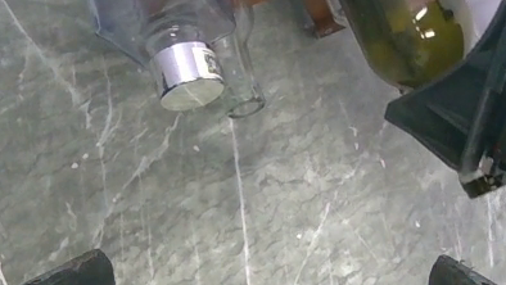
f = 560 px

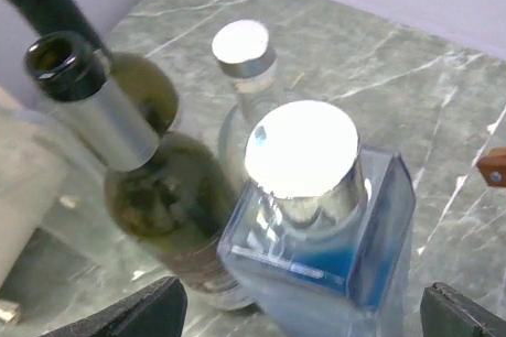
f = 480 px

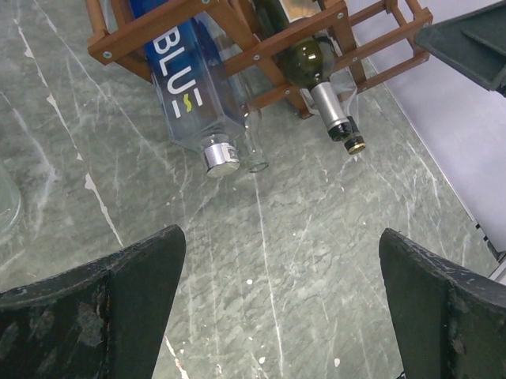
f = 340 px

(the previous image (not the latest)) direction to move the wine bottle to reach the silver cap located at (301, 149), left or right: right
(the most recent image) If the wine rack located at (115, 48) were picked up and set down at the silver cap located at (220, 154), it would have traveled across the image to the right.
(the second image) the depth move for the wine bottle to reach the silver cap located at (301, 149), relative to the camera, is closer
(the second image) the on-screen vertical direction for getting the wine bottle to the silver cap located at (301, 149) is down
